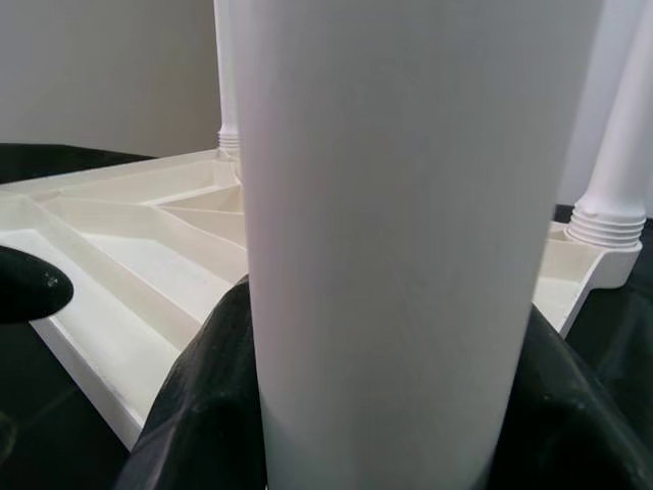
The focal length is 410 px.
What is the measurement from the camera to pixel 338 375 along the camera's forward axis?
0.052 m

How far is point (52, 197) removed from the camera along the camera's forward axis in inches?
15.70

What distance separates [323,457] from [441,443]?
16 millimetres

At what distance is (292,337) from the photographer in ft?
0.173

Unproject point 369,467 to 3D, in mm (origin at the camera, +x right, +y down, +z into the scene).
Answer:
(6, 30, 55)

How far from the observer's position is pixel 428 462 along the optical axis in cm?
5.5

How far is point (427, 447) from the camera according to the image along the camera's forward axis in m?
0.054

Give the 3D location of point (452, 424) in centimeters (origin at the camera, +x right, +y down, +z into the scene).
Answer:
(1.6, 2.3, 5.3)

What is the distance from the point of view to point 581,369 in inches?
2.29

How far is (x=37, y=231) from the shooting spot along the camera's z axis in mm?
366

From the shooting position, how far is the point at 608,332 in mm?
281

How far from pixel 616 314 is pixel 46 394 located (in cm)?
36.8

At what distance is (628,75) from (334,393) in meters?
0.300

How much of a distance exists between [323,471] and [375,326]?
0.075ft

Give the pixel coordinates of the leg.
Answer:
(399, 236)
